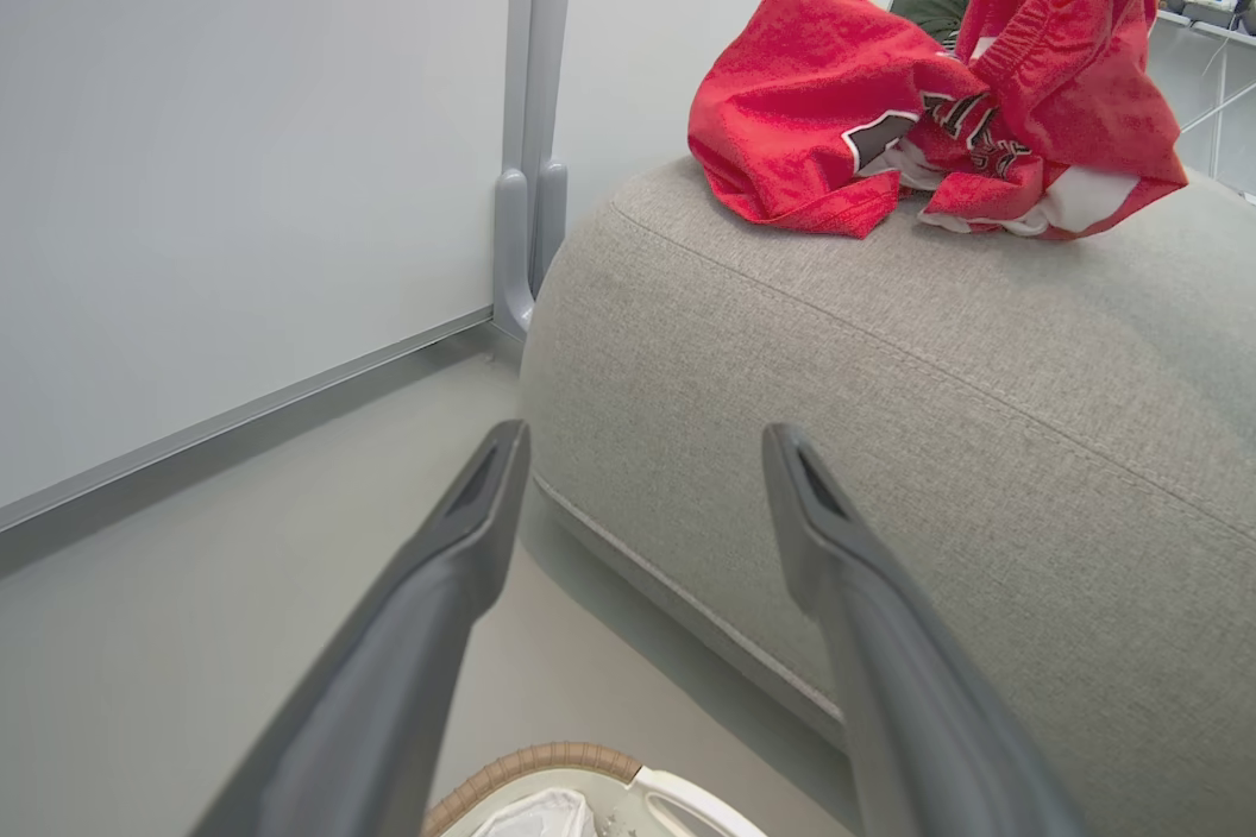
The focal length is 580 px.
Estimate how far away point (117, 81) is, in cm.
32.2
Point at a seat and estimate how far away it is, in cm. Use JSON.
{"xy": [936, 417], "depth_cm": 26.3}
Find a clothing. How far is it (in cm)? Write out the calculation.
Pixel: (805, 132)
Endpoints: (689, 120), (1174, 120)
Size in the image = 1174 − 689 = 485 px
Physical size ≈ 24.7 cm
Distance from the camera = focal length × physical size ÷ size in the image = 580 × 24.7 ÷ 485 = 29.5 cm
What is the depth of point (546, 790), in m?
0.273
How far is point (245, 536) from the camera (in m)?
0.483
